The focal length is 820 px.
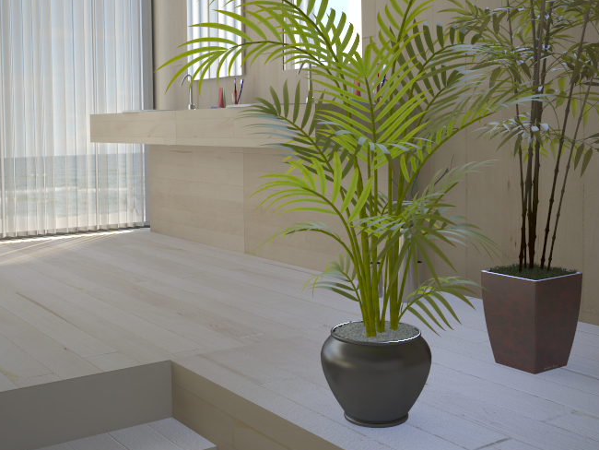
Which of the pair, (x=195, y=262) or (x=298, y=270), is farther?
(x=195, y=262)

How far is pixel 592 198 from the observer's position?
110 inches

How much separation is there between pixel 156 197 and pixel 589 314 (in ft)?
10.4

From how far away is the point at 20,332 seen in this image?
2.80 metres

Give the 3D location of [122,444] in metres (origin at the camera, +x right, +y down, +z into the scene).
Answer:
(-0.48, 0.59, 2.27)

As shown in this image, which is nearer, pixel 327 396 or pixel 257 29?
pixel 257 29

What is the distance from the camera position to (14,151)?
4.97 m

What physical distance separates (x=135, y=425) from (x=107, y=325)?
0.57m

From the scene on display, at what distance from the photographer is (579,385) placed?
7.14ft

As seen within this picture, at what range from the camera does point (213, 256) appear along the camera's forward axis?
4356 mm

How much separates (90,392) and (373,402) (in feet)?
2.91

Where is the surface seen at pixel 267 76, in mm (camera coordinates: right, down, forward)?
(-172, -806, 4372)

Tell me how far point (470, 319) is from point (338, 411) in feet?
3.44

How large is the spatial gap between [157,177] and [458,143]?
2.55 metres

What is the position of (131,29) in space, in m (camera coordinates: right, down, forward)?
(-1.12, -1.29, 5.33)

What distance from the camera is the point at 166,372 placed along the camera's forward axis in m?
2.45

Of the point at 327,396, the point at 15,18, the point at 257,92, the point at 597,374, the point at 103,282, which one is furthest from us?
the point at 15,18

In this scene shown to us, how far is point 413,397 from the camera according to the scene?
6.14 feet

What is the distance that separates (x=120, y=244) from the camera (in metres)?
4.83

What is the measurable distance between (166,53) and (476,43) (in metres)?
2.76

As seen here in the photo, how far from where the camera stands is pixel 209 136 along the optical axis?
12.6 feet

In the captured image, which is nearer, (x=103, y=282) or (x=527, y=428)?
(x=527, y=428)

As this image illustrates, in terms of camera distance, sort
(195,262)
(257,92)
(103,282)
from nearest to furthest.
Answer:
(103,282)
(195,262)
(257,92)
